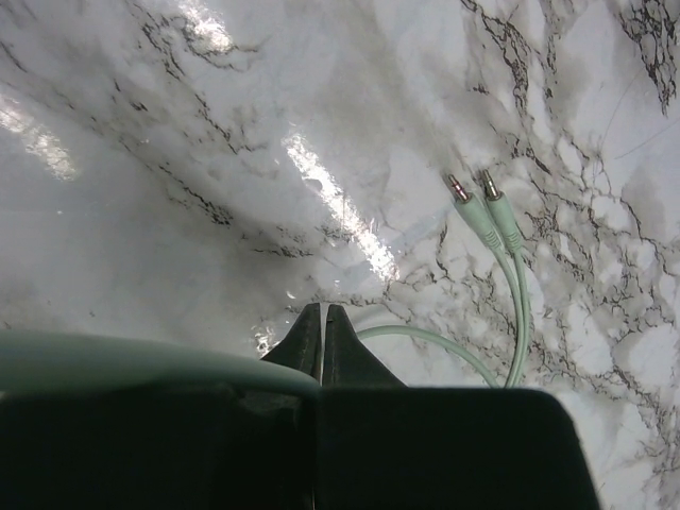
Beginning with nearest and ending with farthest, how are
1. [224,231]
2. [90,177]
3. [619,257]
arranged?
[90,177] → [224,231] → [619,257]

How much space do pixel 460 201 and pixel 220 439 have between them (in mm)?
168

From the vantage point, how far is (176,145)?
0.471 ft

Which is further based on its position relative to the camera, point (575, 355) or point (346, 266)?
point (575, 355)

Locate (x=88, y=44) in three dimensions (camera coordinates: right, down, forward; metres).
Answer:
(-0.077, -0.065, 0.126)

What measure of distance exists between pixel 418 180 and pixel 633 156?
0.414ft

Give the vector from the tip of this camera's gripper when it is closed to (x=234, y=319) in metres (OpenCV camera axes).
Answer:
(-0.039, 0.006, 0.025)

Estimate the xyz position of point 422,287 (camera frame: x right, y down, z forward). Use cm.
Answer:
(3.8, 1.4, 20.0)

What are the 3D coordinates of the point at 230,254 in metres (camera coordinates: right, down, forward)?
(-0.044, -0.001, 0.164)

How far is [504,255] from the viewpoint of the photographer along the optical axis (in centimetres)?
20.9

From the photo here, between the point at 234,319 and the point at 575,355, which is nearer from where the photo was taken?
the point at 234,319

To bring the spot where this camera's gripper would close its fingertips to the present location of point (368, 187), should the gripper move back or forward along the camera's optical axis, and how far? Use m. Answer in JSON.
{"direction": "forward", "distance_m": 0.023}

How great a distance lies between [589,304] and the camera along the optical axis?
9.66 inches

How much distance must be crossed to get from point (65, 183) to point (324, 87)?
9.5 centimetres

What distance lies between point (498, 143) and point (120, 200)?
0.156 meters

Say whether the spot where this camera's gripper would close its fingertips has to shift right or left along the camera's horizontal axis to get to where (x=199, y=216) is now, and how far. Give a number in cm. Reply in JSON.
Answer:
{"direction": "left", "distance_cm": 4.7}

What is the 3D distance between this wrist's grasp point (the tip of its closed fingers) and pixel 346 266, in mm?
38

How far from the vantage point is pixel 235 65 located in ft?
0.461

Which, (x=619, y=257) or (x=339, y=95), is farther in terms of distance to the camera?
(x=619, y=257)

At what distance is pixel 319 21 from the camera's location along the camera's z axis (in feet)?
0.473

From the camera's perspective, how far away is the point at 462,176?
0.186 metres

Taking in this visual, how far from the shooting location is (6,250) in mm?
138

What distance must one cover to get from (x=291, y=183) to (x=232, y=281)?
0.151ft

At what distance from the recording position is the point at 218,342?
17.6 centimetres

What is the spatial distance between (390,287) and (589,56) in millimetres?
137

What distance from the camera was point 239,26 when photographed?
0.137 meters

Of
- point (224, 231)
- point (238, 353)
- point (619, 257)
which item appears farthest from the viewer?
point (619, 257)
